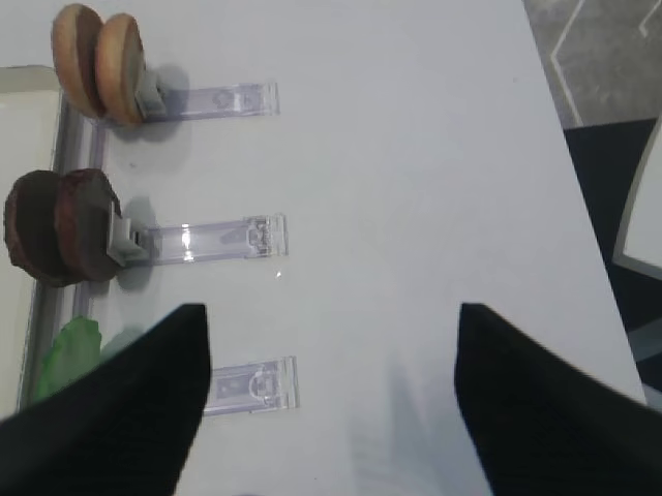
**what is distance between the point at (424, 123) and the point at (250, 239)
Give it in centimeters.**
Around 20.2 centimetres, point to point.

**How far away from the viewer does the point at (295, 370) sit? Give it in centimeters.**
40.3 centimetres from the camera.

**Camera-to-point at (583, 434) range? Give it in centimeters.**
Around 6.7 centimetres.

